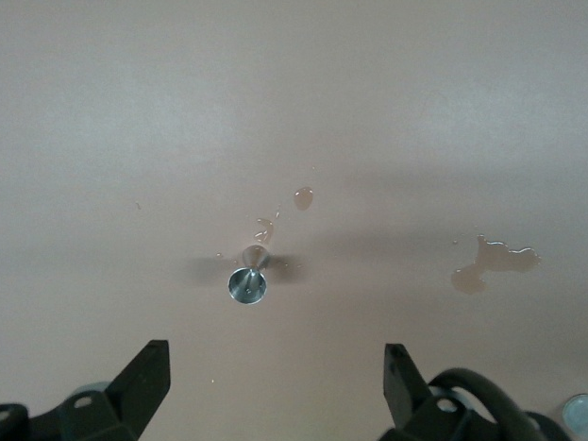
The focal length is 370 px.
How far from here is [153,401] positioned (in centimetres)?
13.5

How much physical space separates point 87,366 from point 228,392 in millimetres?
236

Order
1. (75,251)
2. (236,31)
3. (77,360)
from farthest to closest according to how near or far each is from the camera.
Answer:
1. (77,360)
2. (75,251)
3. (236,31)

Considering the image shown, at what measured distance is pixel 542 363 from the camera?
0.611 m

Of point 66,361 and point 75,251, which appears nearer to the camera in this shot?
point 75,251

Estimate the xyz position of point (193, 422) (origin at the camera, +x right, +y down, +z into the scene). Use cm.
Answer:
(-17.2, 34.7, 62.4)

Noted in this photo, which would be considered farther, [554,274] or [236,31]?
[554,274]

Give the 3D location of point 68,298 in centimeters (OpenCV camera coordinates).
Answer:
(-35.6, 12.4, 57.8)

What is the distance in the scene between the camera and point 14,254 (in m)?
0.563

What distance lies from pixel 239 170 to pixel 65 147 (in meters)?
0.253

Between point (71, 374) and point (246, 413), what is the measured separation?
0.976ft

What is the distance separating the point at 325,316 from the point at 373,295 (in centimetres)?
8.5

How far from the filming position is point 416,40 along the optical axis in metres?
0.510

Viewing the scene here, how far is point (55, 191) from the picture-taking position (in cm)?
54.4

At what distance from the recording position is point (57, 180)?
0.542 m

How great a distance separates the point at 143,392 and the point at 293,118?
45.3cm

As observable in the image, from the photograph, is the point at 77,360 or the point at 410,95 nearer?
the point at 410,95

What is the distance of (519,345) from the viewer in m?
0.604

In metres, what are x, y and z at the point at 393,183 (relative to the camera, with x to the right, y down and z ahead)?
(0.149, -0.055, 0.549)

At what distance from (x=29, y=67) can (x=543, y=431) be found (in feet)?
2.155

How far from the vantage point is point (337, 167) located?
1.781 feet

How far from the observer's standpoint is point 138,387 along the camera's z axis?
0.408 feet

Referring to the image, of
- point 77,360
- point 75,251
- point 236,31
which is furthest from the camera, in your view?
point 77,360
